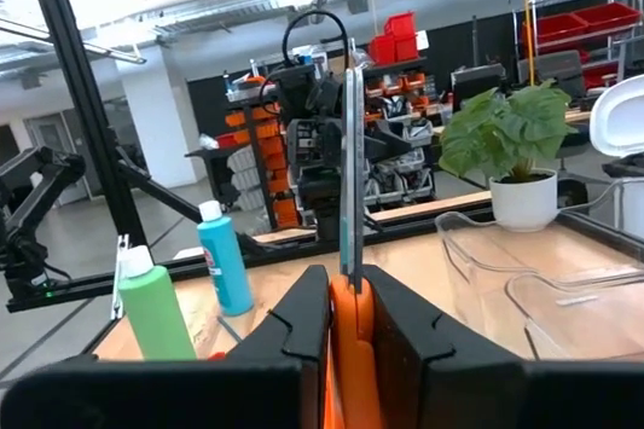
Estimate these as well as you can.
The green bottle at (148, 291) would fall on which page of a book spread, right or left, if the image is printed as-is? -> left
To slide the green bottle at (148, 291) away from the centre of the photo, which side of it should you push on, right or left? -> right
